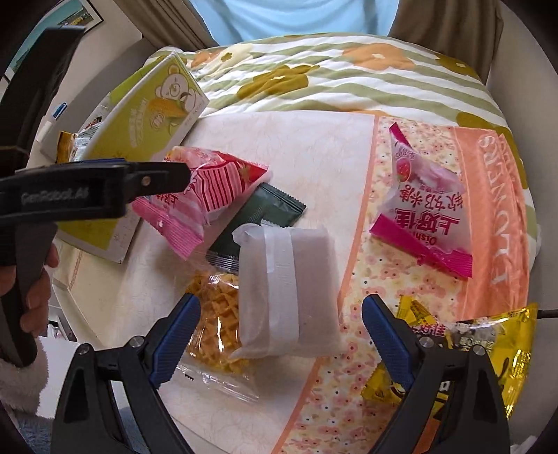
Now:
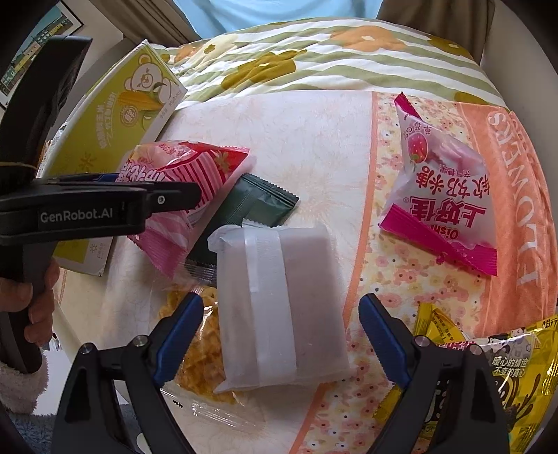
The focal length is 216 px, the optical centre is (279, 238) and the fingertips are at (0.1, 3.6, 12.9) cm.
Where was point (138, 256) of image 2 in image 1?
[161, 246]
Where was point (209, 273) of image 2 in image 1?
[229, 262]
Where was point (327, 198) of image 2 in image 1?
[329, 207]
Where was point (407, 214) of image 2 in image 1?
[393, 222]
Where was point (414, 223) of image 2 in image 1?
[398, 230]
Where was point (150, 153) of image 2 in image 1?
[185, 157]
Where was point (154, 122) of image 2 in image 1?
[179, 128]
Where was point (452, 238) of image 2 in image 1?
[431, 243]
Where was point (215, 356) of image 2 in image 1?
[231, 330]
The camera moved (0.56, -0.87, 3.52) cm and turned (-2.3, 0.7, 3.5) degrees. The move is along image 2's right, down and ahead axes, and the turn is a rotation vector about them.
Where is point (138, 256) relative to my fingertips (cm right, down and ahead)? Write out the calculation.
In image 1: (161, 246)
Lens distortion: too large to triangulate
Depth ≈ 19.0 cm
Right of the camera ≈ -14.8 cm
Down from the camera ≈ 1.9 cm
Offset = (right, down, depth) - fingertips = (-14.8, 1.9, 19.0) - (0.1, 3.6, 12.9) = (-14.9, -1.7, 6.1) cm
Between the fingers? no
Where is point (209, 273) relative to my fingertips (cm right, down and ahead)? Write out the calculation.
In image 1: (229, 262)
Lens distortion: small
Corrected for the turn = (229, 262) rotated by (2.3, -0.7, -3.5) degrees = (228, 256)
Parallax in x = 228 - 209 = 19 px
Pixels from centre = 228 - 279 = -51 px
Depth = (focal length × move right - pixels from centre × move ahead) / parallax = (216 × 0.56 - (-51) × 3.52) / 19 = (120.96 - (-179.52)) / 19 = 300.48 / 19 = 15.8 cm
Right of the camera ≈ -5.4 cm
Down from the camera ≈ 2.7 cm
Offset = (right, down, depth) - fingertips = (-5.4, 2.7, 15.8) - (0.1, 3.6, 12.9) = (-5.5, -0.9, 2.9) cm
Between the fingers? no
